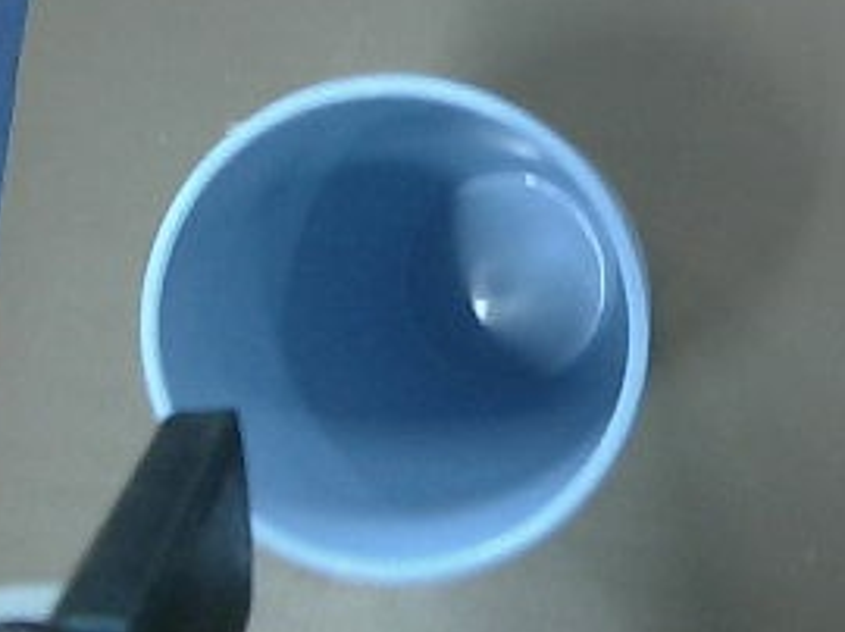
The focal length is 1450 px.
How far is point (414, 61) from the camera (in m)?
0.357
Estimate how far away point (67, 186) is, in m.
0.367
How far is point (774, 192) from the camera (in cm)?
34.4
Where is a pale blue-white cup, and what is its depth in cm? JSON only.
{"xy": [395, 276], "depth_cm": 33.0}
